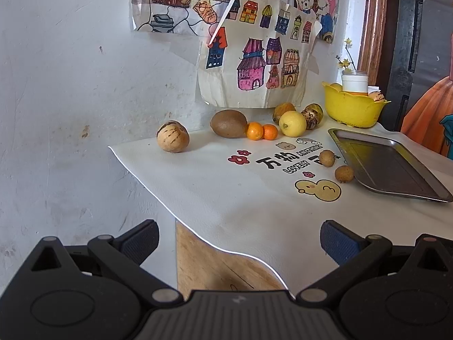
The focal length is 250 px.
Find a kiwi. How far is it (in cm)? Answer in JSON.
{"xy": [228, 123], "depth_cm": 44.1}
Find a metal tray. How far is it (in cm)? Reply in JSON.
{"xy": [382, 163], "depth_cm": 45.5}
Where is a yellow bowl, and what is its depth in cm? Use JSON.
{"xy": [357, 111], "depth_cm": 63.9}
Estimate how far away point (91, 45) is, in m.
0.281
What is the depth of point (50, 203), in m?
0.314
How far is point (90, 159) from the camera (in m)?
0.345
